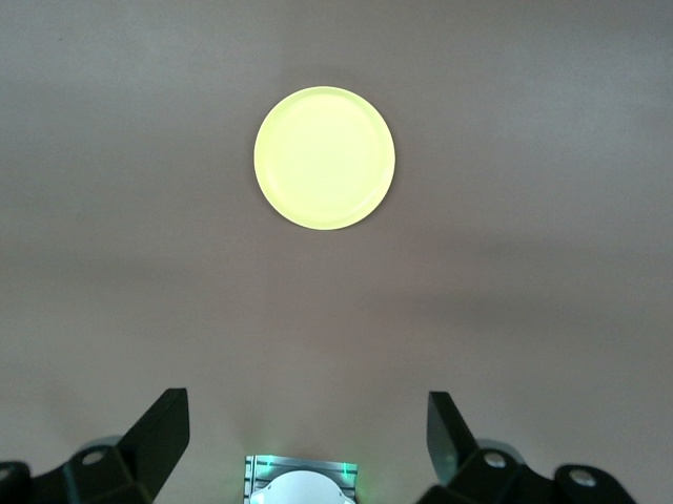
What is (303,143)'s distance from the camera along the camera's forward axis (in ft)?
1.777

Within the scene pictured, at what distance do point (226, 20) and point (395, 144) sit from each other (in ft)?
0.862

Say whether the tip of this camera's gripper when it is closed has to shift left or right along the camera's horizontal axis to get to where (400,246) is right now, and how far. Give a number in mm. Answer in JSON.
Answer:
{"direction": "right", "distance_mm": 98}

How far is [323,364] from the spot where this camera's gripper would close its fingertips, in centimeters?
49.1

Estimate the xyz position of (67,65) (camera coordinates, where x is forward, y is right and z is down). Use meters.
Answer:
(0.518, -0.349, -0.242)

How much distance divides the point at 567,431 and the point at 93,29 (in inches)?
35.94

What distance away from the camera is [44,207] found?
571 millimetres

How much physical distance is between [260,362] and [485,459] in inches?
22.56

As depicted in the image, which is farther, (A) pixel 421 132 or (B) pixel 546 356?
(B) pixel 546 356

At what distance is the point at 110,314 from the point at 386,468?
1.707 feet

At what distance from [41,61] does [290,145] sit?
334mm

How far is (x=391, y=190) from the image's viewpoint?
561 millimetres

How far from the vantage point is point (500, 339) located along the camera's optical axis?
0.625m

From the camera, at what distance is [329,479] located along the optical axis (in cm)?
70.4

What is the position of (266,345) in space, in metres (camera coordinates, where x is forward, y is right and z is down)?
(0.632, -0.113, 0.144)

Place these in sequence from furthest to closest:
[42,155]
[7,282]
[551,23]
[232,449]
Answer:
1. [232,449]
2. [7,282]
3. [42,155]
4. [551,23]

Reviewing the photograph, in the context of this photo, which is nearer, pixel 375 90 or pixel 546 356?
pixel 375 90

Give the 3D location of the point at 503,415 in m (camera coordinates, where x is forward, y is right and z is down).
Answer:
(0.664, 0.269, 0.266)

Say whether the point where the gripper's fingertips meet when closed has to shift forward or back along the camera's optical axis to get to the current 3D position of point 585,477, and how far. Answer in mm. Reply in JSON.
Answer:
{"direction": "back", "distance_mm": 69}

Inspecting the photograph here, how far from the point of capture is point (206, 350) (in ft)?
2.084

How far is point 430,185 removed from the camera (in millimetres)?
558

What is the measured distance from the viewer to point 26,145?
54.7 cm

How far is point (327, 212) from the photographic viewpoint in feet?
1.857

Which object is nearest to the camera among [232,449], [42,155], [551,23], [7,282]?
[551,23]

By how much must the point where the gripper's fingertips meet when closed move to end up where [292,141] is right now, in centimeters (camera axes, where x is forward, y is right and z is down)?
(37.7, -5.1, -20.9)

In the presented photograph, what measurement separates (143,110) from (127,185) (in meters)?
0.104
